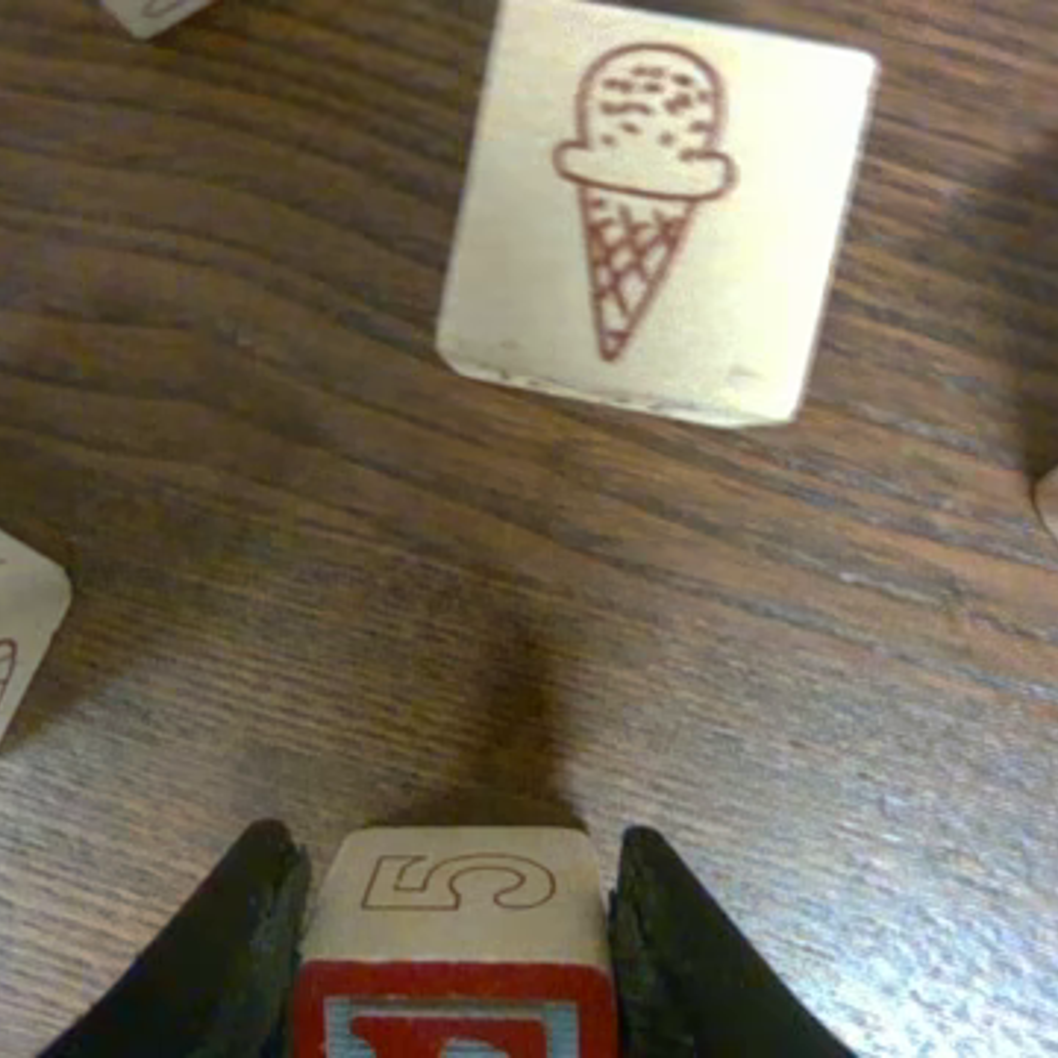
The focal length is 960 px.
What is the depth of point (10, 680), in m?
0.111
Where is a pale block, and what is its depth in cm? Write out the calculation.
Pixel: (671, 127)
Opposite edges: (469, 176), (835, 247)
Size in pixels = √((835 - 469)² + (247 - 176)²) = 373 px
Real size ≈ 3.0 cm
Distance from the camera = focal length · real size / size in pixels = 960 · 3.0 / 373 = 7.7 cm
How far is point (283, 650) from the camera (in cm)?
11.5
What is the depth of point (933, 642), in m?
0.109
